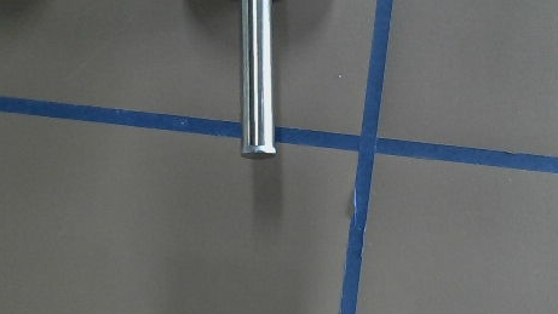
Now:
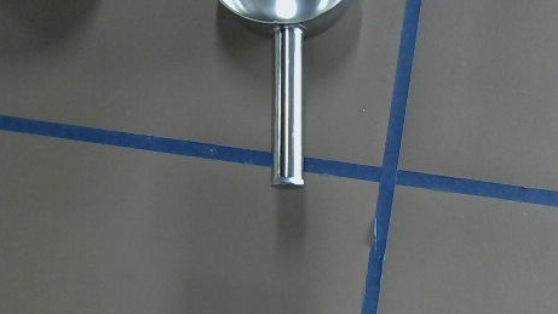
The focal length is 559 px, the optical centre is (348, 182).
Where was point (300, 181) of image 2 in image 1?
[272, 149]
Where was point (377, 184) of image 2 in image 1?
[355, 154]
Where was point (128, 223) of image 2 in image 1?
[99, 201]
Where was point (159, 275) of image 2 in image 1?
[132, 254]
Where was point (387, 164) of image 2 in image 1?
[366, 132]
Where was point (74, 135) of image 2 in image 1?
[39, 110]
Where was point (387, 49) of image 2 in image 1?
[363, 11]
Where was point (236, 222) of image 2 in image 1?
[211, 197]
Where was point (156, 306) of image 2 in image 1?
[131, 285]
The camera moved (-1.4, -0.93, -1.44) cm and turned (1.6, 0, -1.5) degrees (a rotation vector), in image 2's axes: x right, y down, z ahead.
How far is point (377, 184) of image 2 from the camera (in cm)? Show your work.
In image 1: (355, 154)
Lens distortion: small
Without the rotation = (355, 154) rotated by (-1.6, 0, 1.5) degrees = (356, 170)
Parallax in x = 356 - 377 = -21 px
Pixels from centre = 356 - 348 = 8 px
Depth = (focal length · move right - pixels from centre · move ahead) / parallax = (559 · (-1.4) - 8 · (-1.44)) / (-21) = (-782.6 - (-11.52)) / (-21) = -771.08 / (-21) = 36.7 cm
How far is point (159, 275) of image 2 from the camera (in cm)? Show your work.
In image 1: (132, 254)
Lens distortion: small
Without the rotation = (132, 254) rotated by (-1.6, 0, 1.5) degrees = (129, 264)
Parallax in x = 129 - 159 = -30 px
Pixels from centre = 129 - 348 = -219 px
Depth = (focal length · move right - pixels from centre · move ahead) / parallax = (559 · (-1.4) - (-219) · (-1.44)) / (-30) = (-782.6 - 315.36) / (-30) = -1097.96 / (-30) = 36.6 cm
